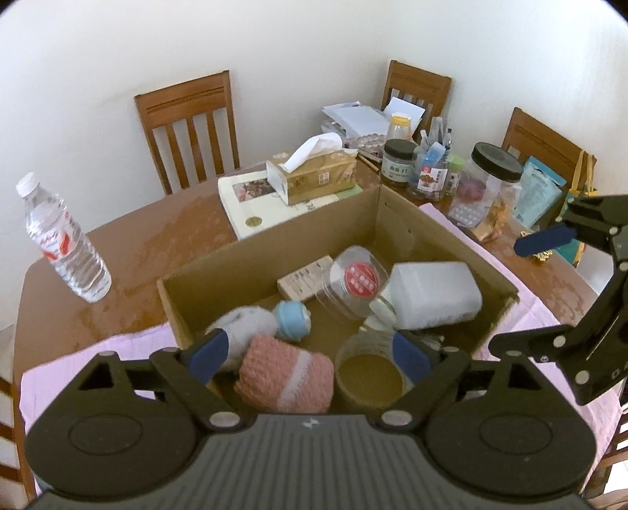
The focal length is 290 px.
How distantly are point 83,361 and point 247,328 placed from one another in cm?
25.7

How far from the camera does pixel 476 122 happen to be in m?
1.004

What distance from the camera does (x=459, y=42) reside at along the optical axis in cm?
85.9

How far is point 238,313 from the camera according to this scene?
27.7 centimetres

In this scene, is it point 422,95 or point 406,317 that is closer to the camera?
point 406,317

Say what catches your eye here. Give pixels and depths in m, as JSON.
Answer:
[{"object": "white plastic bottle", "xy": [432, 296], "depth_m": 0.256}, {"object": "tissue box", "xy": [314, 173], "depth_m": 0.450}, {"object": "red label", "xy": [355, 281], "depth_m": 0.319}, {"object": "pink knitted cloth", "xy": [287, 373], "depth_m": 0.238}, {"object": "small printed box", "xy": [304, 277], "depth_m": 0.363}, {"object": "tape roll", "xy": [371, 373], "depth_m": 0.298}]

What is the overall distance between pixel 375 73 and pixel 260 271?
1.442 meters

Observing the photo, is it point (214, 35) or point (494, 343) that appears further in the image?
point (214, 35)

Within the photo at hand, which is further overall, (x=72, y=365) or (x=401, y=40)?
(x=401, y=40)

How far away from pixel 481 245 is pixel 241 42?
113.6 cm

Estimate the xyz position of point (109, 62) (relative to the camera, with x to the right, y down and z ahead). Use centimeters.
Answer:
(-74.2, -74.5, 68.9)

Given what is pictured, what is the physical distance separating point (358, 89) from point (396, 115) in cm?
89.2

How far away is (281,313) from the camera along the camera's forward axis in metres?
0.305

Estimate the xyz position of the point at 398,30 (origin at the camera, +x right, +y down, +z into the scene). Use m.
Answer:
(0.446, -1.183, 1.080)

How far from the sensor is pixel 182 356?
0.095 meters

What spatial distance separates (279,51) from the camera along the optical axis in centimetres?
100.5

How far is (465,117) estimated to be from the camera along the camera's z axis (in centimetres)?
104.1

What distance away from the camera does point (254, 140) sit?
124.9cm
